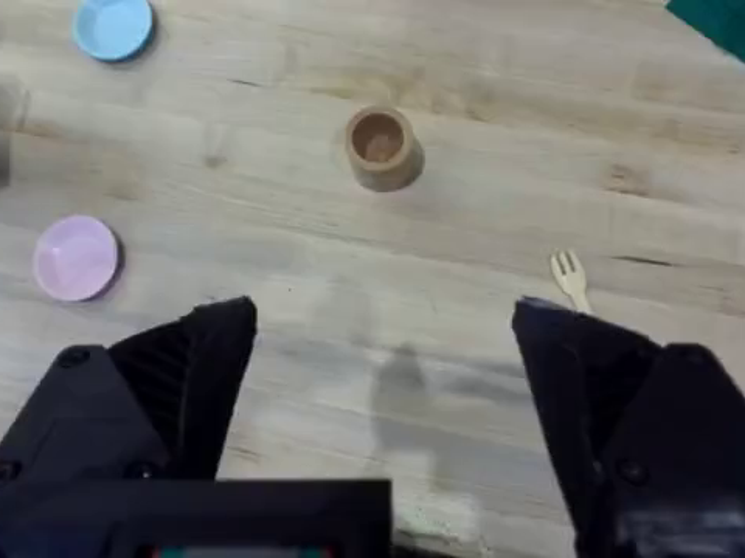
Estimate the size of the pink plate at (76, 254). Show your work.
True size ≈ 7.8 cm
Endpoints: (76, 216), (76, 299)
Size in pixels = 299 - 216 = 83 px
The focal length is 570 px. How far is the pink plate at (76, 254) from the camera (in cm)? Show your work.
Depth = focal length * true size / size in pixels = 570 * 7.8 / 83 = 53.6 cm
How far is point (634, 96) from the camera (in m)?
0.524
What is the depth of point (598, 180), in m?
0.515
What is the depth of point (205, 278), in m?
0.524
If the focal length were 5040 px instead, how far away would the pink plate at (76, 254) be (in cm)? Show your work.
Depth = focal length * true size / size in pixels = 5040 * 7.8 / 83 = 473.6 cm
